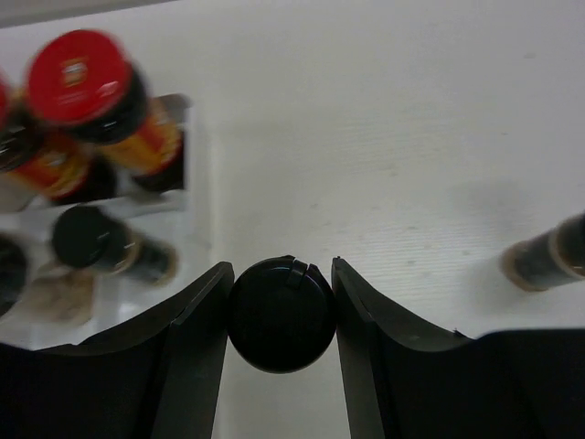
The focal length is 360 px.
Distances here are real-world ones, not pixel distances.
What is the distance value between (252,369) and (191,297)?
0.206m

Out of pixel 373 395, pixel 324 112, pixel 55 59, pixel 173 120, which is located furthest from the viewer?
pixel 324 112

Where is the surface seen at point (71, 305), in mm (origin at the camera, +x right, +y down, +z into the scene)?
(-178, 66, 285)

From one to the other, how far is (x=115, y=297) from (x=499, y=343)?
1.087 ft

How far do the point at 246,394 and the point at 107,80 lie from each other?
0.792 ft

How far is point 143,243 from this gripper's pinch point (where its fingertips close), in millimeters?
150

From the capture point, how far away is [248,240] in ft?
1.039

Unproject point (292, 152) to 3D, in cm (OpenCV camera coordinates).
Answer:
(-0.2, -6.6, 33.8)

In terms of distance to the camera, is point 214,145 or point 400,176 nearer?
point 400,176

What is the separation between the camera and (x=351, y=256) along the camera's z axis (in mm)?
304

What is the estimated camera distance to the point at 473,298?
284 mm

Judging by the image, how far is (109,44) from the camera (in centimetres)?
22.0

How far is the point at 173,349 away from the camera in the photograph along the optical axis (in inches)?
3.04

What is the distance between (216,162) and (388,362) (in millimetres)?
307

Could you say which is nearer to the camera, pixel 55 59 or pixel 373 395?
pixel 373 395

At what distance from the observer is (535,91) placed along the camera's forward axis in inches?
13.02

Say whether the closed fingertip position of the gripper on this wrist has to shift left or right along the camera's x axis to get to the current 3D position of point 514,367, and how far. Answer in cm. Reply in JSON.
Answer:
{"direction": "right", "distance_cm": 2.5}

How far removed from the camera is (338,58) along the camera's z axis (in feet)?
1.194

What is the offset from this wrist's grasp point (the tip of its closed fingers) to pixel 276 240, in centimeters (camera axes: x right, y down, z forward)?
(-1.0, -0.3, 16.5)

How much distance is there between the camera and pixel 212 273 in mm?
128

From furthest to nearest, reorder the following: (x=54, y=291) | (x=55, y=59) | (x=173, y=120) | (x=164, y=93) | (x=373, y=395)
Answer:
(x=164, y=93)
(x=173, y=120)
(x=54, y=291)
(x=55, y=59)
(x=373, y=395)

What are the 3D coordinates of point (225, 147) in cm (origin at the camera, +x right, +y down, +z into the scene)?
(-6.6, -7.2, 34.7)

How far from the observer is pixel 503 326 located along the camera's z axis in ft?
0.903

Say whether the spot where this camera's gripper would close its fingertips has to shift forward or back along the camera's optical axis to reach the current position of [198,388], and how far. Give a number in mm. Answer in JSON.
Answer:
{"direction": "back", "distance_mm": 53}

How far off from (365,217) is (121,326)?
0.252m

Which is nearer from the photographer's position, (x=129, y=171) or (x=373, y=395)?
(x=373, y=395)

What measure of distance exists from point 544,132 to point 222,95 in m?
0.305
